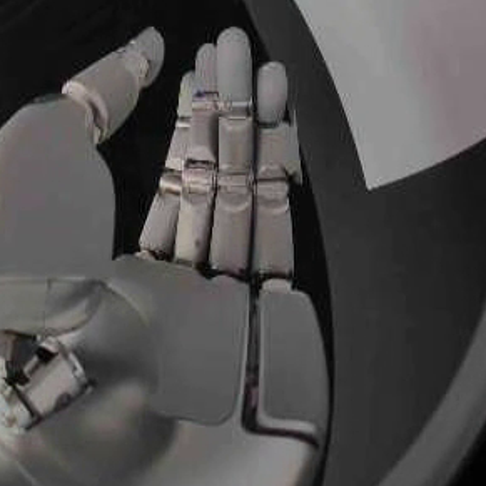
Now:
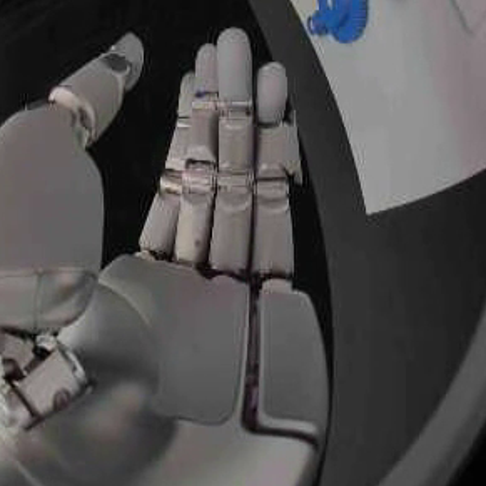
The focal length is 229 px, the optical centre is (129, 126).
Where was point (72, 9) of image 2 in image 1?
[55, 0]
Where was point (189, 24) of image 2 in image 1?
[173, 5]
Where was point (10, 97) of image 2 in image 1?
out of view
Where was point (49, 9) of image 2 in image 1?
[32, 2]
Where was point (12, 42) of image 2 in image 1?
out of view
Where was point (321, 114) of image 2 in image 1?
[310, 81]
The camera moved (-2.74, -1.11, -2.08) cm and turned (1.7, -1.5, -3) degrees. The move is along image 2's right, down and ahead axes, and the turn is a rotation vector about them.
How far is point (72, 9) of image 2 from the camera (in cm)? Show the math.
Same point in image 1: (55, 0)
Lens distortion: too large to triangulate
Depth by eye ≈ 106.1 cm
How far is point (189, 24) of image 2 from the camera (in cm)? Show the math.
Same point in image 1: (173, 5)
Lens distortion: too large to triangulate
Depth by eye ≈ 77.9 cm
